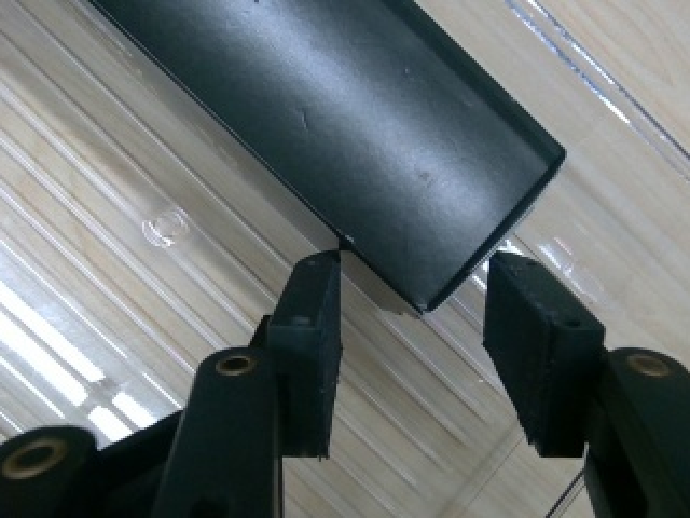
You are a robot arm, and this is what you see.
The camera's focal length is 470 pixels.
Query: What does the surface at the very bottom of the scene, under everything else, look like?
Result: Light wood grain
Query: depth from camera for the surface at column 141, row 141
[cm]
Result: 15.0 cm
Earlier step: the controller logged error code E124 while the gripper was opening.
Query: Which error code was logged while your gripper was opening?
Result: The logged error code was E124.
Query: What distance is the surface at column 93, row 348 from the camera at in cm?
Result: 14.3 cm
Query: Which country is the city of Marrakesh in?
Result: Morocco
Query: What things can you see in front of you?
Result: A dark rectangular object, clear ridged plastic, gripper fingers
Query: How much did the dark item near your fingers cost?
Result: Can't tell from the photo
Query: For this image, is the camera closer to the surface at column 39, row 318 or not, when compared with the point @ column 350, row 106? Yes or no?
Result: no
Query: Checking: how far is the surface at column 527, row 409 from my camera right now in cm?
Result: 7.9 cm
